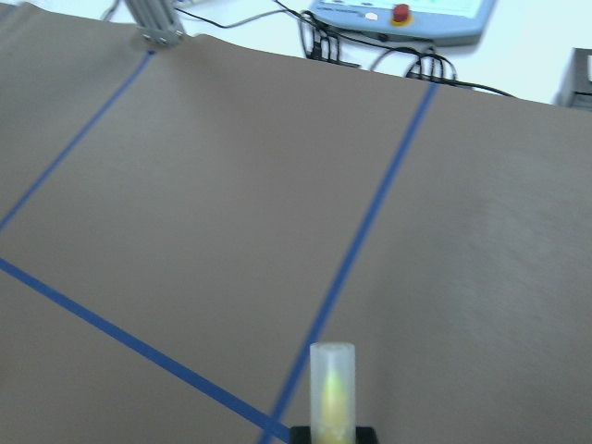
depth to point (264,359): 36 centimeters
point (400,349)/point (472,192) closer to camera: point (400,349)
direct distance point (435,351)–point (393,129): 24 centimeters
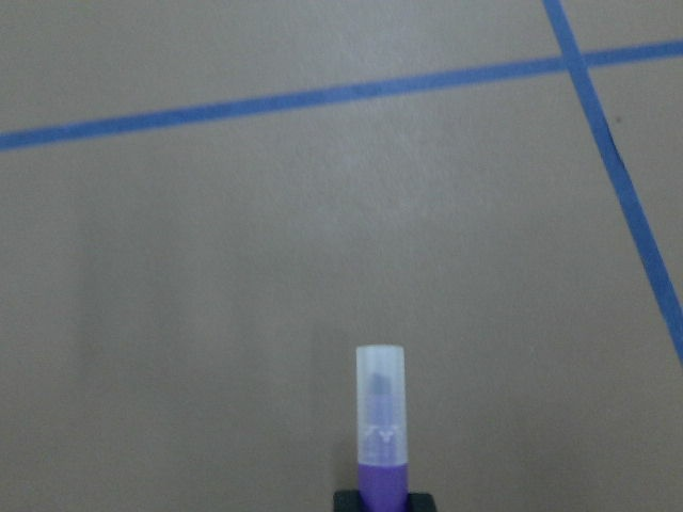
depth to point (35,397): 20 centimeters
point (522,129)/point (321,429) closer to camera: point (321,429)
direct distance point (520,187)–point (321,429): 14 centimeters
